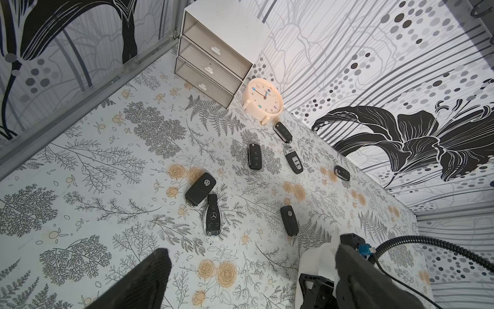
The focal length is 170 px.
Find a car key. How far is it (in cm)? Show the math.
Pixel: (290, 155)
Edge pixels: (287, 146), (299, 173)
Size in the image = √((299 - 287)² + (173 - 146)²) = 30 px
Physical size ≈ 8.1 cm
Depth = focal length × physical size / size in the image = 170 × 8.1 / 30 = 45.9 cm
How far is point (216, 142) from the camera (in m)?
0.419
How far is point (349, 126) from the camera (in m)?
0.607
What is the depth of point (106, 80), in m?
0.396
